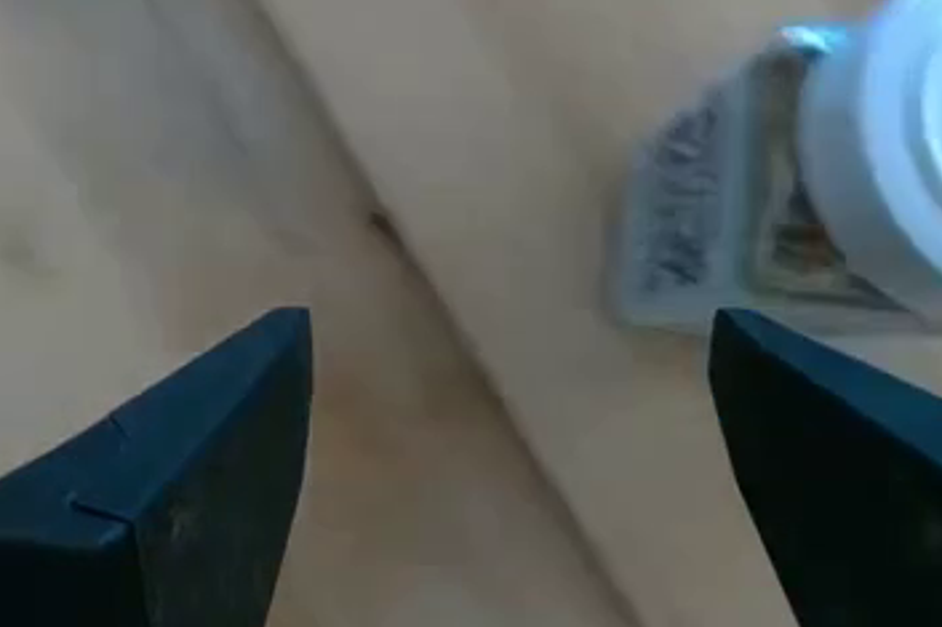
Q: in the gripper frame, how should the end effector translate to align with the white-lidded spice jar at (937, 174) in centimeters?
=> Right by 4.6 cm / up by 2.4 cm.
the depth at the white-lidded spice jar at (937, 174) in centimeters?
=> 9.6 cm.
